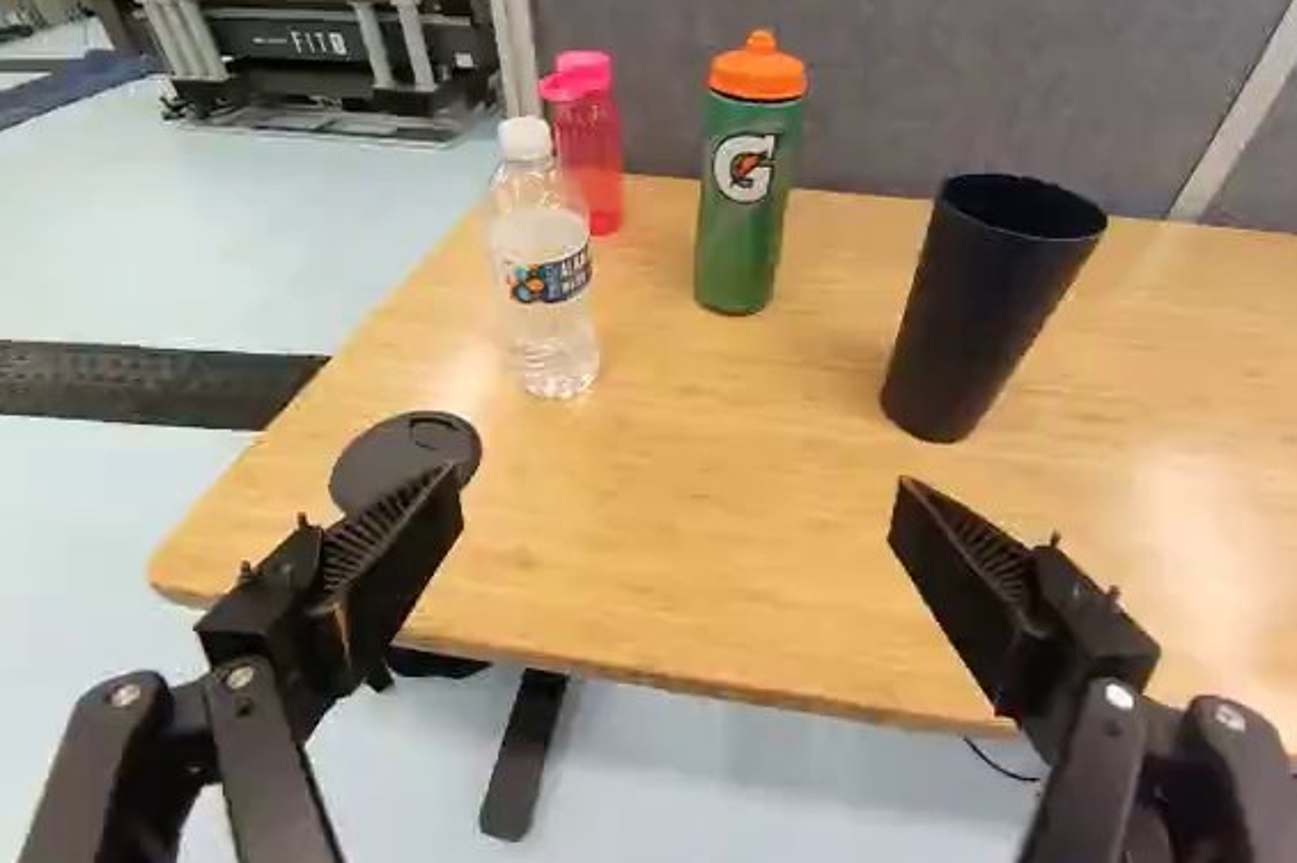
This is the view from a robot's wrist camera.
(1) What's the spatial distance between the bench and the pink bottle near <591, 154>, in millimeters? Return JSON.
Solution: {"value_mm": 398}
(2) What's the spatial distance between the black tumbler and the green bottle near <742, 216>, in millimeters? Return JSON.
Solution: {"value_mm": 189}
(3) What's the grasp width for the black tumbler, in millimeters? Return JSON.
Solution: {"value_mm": 79}
